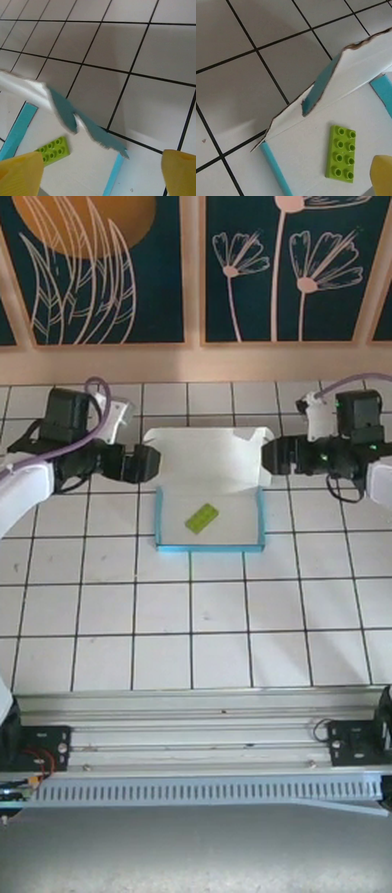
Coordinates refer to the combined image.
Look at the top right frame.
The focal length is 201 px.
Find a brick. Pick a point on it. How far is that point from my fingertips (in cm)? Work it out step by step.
Where the fingertips would meet: at (276, 165), depth ≈ 9.4 cm
Brick: at (342, 152), depth ≈ 24.5 cm
Ahead = object depth − fingertip depth = 24.5 − 9.4 = 15.1 cm
Right of the fingertips ≈ 8.4 cm
Down from the fingertips ≈ 3.9 cm
Total distance = √(ahead² + right² + down²) = √(15.1² + 8.4² + 3.9²) = 17.7 cm
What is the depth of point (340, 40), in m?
0.32
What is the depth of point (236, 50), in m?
0.26
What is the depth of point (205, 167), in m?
0.21
